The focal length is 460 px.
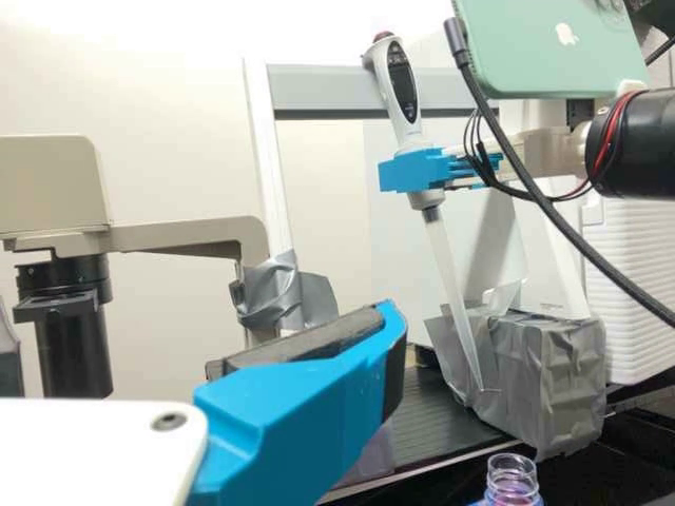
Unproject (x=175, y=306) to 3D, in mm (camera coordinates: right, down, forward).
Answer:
(-370, 121, 1057)

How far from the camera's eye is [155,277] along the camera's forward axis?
104.6cm

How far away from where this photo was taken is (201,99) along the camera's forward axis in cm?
102.3

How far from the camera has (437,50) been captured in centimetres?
59.5

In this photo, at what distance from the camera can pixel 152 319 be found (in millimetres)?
1044

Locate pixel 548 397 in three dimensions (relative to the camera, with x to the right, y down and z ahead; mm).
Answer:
(194, 133, 426)

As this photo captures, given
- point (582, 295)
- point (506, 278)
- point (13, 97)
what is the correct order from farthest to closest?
1. point (13, 97)
2. point (506, 278)
3. point (582, 295)

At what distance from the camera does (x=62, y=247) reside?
323 mm

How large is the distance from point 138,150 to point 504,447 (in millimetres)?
892

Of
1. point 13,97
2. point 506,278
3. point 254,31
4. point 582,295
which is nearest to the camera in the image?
point 582,295

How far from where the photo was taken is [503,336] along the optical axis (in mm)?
464

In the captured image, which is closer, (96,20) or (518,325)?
(518,325)

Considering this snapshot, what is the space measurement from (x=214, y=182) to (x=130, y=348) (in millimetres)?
415

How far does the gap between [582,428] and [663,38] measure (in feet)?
1.35

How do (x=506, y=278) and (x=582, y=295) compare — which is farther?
(x=506, y=278)

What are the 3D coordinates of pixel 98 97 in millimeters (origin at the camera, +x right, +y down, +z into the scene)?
(-494, -323, 963)

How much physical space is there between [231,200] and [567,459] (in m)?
0.81

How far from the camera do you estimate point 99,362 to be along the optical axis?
354mm

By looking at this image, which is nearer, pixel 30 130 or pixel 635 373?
pixel 635 373

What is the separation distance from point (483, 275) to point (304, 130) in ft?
2.36

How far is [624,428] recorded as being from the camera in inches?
28.20

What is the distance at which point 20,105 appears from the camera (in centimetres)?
92.3

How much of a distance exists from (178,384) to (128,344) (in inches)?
5.72
